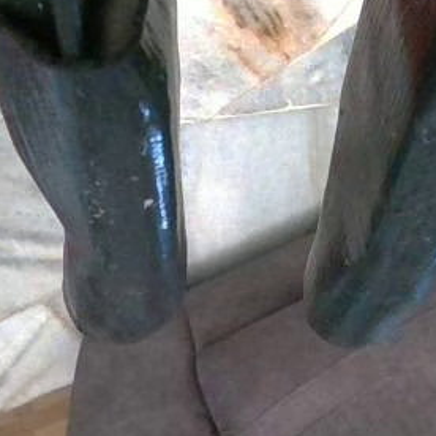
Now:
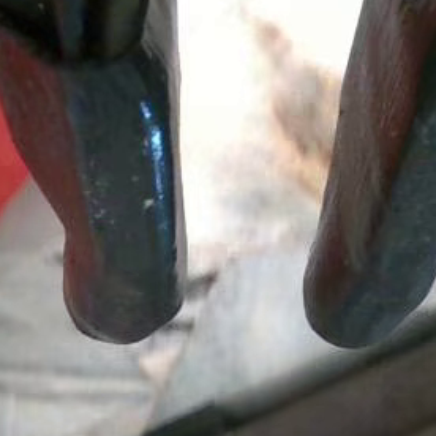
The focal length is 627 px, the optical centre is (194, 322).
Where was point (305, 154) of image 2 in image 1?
[243, 28]
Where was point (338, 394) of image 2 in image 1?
[272, 258]
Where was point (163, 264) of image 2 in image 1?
on the gripper
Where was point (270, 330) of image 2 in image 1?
[213, 203]
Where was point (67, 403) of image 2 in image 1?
[28, 268]
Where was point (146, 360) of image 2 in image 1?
hidden
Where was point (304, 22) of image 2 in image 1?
out of view
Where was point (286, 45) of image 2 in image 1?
out of view
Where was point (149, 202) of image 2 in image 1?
on the gripper
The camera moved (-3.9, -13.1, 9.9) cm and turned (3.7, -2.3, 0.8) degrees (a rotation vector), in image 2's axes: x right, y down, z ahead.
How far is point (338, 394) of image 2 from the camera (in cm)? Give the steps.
In image 1: (272, 258)
Lens distortion: small
Corrected for the turn = (272, 258) rotated by (-3.7, 2.3, -0.8) degrees = (297, 297)
Parallax in y = 297 − 394 = -97 px
Pixels from centre = 297 − 322 = -25 px
Depth = (focal length × move down − pixels from centre × move ahead) ÷ parallax = (627 × (-13.1) − (-25) × 9.9) ÷ (-97) = (-8213.7 − (-247.5)) ÷ (-97) = -7966.2 ÷ (-97) = 82.1 cm
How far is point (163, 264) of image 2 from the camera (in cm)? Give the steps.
In image 1: it moves with the camera, so can't triangulate
Depth ≈ 7.5 cm
